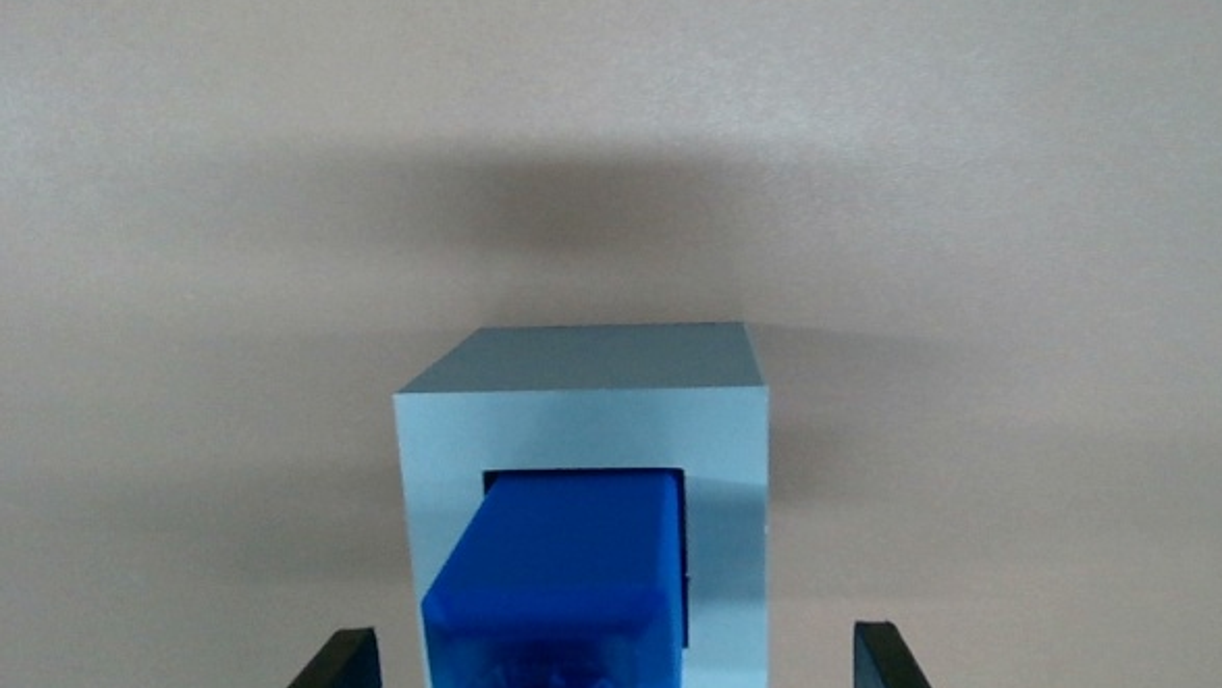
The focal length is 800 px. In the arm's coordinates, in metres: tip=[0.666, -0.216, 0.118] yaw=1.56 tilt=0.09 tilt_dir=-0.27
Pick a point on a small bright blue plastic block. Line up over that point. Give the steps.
Small bright blue plastic block: at (551, 612)
Going straight down, the gripper lands at: (624, 619)
Gap right in the image ≈ -0.011 m
Gap up in the image ≈ 0.012 m
Image right, in the arm's axes = (cos(yaw), sin(yaw)) = (cos(1.56), sin(1.56)) = (0.011, 1.000)
Image up, in the arm's axes = (-sin(yaw), cos(yaw)) = (-1.000, 0.011)
Move = gap right · image right + gap up · image up = -0.011 · (0.011, 1.000) + 0.012 · (-1.000, 0.011) = (-0.012, -0.011) m
Goal = tip + move = (0.666, -0.216) + (-0.012, -0.011) = (0.654, -0.227) m
Length of the move = √((-0.012)² + (-0.011)²) = 0.016 m
Lined up already (within 0.02 m)? 0.016 < 0.02, so yes
